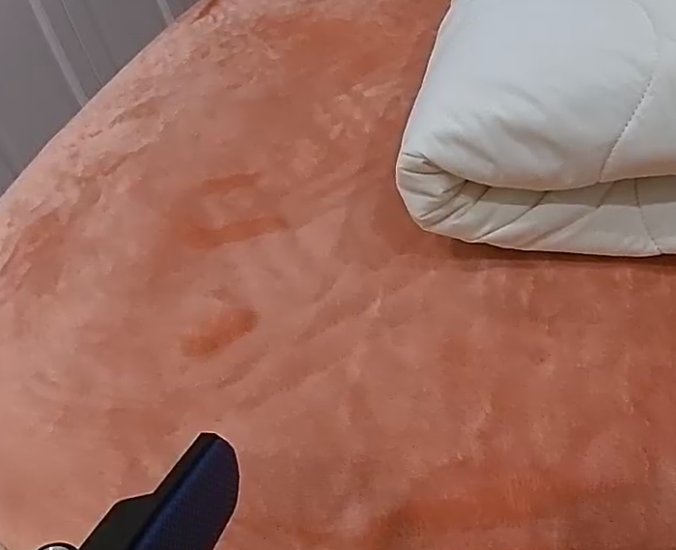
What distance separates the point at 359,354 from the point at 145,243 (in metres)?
0.163

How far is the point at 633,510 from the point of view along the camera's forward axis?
0.503 ft

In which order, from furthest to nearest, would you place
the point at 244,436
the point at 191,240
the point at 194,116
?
the point at 194,116 > the point at 191,240 > the point at 244,436

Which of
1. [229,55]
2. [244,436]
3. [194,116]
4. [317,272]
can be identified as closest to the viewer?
[244,436]

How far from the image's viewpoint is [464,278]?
0.243 m

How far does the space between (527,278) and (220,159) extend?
223 mm

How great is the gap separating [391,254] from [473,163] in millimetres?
70

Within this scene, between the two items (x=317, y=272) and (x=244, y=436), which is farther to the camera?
(x=317, y=272)

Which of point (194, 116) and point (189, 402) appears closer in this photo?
point (189, 402)

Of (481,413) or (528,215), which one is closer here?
(481,413)

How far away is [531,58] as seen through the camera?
202 mm

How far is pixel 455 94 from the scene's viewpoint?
0.708 ft

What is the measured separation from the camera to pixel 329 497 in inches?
7.54

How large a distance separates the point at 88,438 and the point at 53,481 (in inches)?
1.02

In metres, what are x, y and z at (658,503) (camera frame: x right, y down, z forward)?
(0.094, 0.071, 0.152)

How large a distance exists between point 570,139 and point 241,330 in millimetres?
157

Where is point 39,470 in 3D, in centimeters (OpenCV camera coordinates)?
(-13.8, 8.5, 23.3)

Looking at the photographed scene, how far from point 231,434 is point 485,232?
0.127 meters

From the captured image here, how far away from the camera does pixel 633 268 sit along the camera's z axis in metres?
0.218

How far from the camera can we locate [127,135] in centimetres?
44.9

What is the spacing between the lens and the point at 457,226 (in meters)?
0.233

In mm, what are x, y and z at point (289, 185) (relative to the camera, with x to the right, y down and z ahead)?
(-28, -50, 332)

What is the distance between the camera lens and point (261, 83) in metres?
0.448
